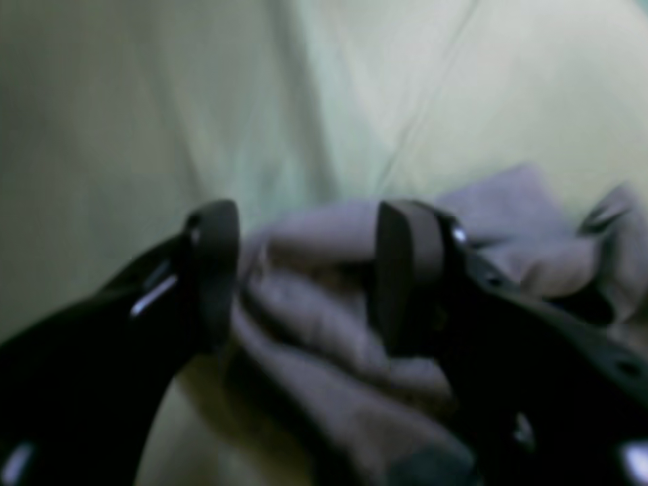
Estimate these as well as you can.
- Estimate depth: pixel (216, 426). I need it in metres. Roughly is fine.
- 0.17 m
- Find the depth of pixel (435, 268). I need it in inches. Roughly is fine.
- 4 in
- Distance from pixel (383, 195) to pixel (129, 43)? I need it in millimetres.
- 186 mm
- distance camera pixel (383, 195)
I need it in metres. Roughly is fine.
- 0.24 m
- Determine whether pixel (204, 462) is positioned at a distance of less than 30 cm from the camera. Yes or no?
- yes
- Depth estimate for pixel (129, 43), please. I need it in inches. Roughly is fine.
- 9 in
